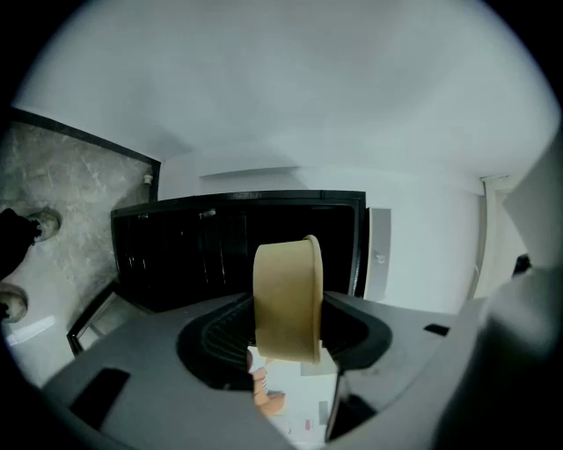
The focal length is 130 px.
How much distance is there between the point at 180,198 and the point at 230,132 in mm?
387

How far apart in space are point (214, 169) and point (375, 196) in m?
0.82

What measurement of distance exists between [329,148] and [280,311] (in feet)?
2.17

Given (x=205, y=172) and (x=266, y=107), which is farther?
(x=205, y=172)

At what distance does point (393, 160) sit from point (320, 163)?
0.41 m

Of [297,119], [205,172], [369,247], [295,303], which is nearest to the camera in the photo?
[295,303]

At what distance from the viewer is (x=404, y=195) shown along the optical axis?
0.57m

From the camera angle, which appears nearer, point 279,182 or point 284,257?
point 284,257

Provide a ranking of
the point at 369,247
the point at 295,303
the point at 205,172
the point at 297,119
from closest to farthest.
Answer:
the point at 295,303, the point at 369,247, the point at 297,119, the point at 205,172

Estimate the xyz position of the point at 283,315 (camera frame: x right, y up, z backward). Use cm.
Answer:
(0.1, -6.4, -8.1)

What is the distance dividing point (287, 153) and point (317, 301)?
61.7cm

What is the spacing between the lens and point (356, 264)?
0.970 ft

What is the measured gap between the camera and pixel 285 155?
1.865 ft

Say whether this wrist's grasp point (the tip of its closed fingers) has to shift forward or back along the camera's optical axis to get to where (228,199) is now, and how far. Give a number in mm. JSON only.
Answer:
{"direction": "forward", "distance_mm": 202}

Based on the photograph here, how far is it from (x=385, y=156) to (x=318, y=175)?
1.259 feet

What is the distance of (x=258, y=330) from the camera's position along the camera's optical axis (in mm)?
83

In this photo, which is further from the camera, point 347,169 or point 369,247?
point 347,169

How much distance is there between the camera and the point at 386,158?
0.54 metres

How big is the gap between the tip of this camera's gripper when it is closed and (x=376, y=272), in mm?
304

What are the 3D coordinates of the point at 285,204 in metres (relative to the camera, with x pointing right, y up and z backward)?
(0.006, 0.047, -0.306)

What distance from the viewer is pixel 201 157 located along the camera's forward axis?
1.947 ft

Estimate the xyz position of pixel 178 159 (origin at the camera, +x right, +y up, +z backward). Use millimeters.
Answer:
(-602, 375, -603)

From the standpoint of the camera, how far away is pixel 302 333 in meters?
0.08

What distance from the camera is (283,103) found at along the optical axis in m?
0.36

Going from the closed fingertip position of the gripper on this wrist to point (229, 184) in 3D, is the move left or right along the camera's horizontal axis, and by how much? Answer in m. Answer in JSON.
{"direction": "left", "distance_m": 0.270}

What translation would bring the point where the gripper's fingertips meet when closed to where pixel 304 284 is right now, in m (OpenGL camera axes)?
(0.007, 0.013, 0.025)

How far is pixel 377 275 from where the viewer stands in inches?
11.39
